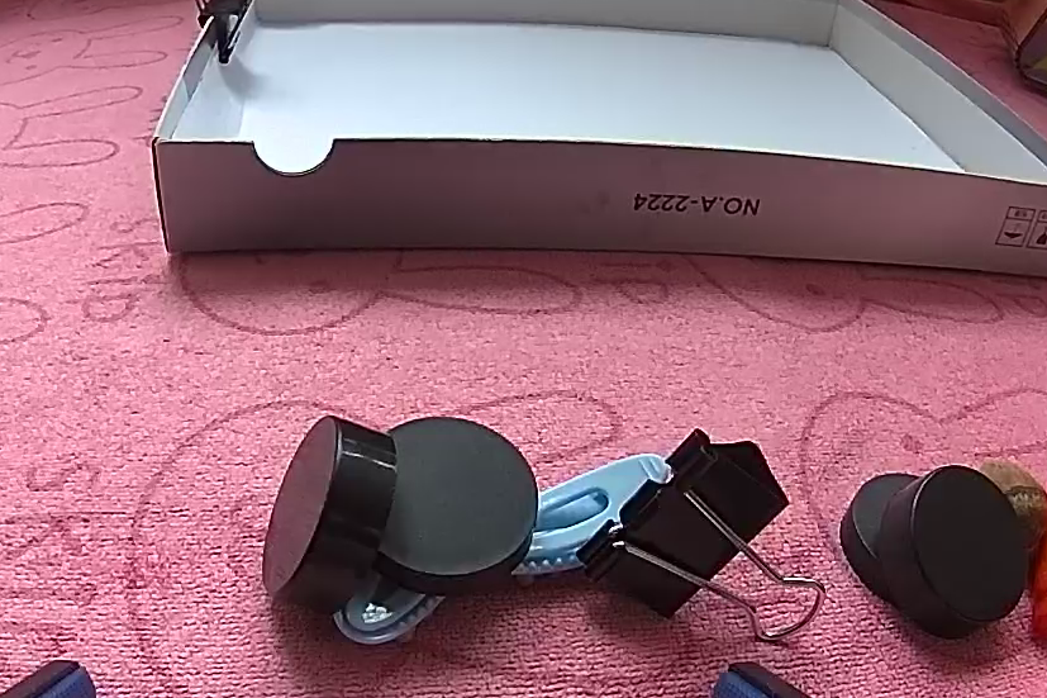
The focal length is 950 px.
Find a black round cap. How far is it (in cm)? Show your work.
Position in the image: (334, 498)
Edge pixels: (305, 605), (354, 423)
Apparent size = √((354 - 305)² + (605 - 423)²) = 188 px
Physical size ≈ 3.1 cm
Depth = focal length · physical size / apparent size = 950 · 3.1 / 188 = 15.7 cm
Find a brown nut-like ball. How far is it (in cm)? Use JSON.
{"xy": [1031, 503], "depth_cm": 17.0}
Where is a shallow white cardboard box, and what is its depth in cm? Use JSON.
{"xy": [390, 98], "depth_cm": 33.8}
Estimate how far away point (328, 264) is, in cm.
25.3
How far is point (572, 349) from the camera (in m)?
0.227
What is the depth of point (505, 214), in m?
0.249
